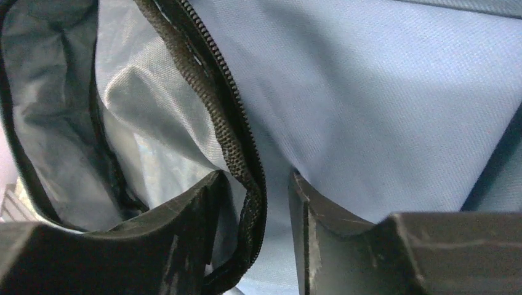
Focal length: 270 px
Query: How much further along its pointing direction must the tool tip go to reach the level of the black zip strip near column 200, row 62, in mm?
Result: 13
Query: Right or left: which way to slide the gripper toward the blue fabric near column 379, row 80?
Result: right
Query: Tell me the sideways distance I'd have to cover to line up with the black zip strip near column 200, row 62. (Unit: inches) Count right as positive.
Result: -0.8
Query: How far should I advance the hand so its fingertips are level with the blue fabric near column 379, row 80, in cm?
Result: 1.2
